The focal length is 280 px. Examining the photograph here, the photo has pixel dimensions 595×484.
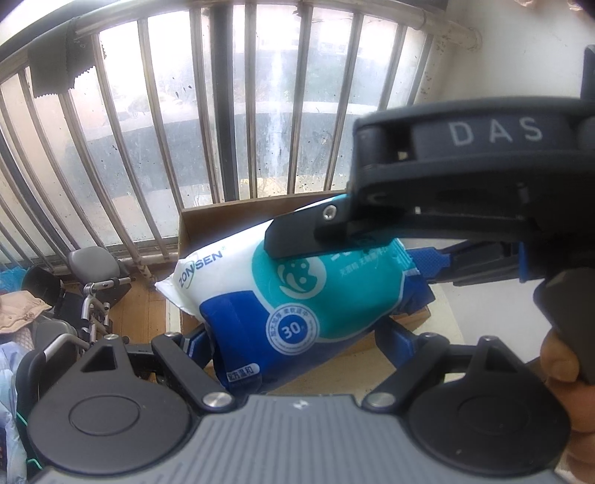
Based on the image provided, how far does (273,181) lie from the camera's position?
0.893 meters

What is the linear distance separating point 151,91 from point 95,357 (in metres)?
0.712

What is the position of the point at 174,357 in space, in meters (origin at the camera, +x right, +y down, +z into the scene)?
(-0.042, 0.036, 0.079)

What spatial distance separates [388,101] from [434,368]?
32.86 inches

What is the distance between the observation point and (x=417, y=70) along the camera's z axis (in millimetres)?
636

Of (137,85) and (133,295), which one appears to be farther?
(133,295)

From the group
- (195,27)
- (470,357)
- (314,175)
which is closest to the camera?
(470,357)

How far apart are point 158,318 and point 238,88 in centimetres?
87.6

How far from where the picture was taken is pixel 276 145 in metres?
0.793

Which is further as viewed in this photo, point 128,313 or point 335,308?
point 128,313

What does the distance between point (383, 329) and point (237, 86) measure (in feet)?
2.305

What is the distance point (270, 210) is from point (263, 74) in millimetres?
393

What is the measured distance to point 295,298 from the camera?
12.2 centimetres

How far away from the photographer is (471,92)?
576 mm

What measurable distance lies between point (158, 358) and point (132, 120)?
74.7 cm

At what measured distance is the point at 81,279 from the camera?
63.0 centimetres

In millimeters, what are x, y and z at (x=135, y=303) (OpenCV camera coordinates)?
(-687, 230, 990)

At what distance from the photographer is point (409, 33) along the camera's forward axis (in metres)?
0.531

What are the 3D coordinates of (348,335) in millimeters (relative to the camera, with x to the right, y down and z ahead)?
(23, 42, 127)

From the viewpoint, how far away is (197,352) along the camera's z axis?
10.6cm

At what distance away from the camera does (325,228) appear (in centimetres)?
9.1

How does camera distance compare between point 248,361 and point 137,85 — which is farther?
point 137,85

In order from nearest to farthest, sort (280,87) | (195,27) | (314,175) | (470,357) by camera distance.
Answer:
(470,357), (195,27), (280,87), (314,175)
